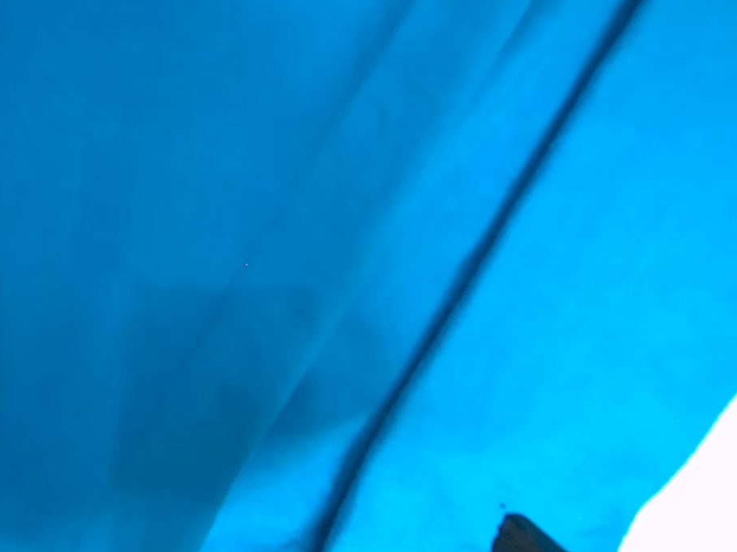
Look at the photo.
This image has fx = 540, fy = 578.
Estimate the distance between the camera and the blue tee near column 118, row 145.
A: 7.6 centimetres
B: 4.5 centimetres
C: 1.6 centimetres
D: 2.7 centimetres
A
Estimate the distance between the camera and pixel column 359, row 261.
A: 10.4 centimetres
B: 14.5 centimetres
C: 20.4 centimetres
A
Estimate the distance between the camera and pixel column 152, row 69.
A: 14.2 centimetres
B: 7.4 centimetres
B
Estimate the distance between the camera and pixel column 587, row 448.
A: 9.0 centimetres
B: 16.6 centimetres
B
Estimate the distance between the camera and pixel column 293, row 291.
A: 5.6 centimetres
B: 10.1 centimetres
B
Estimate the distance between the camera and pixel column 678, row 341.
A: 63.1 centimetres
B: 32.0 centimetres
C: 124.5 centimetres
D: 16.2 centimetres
D
